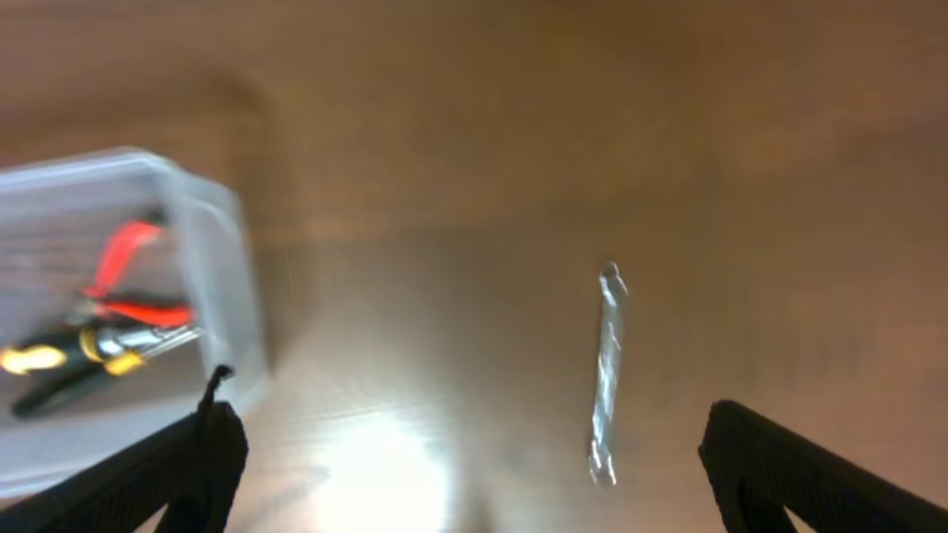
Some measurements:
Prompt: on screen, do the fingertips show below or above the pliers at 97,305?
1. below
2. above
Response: 1

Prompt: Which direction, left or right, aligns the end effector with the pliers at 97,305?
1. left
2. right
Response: 1

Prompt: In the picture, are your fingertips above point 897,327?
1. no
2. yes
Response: 1

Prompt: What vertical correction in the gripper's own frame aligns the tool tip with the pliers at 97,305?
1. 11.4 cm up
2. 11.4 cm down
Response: 2

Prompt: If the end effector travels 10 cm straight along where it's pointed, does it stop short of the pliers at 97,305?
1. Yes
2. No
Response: 1

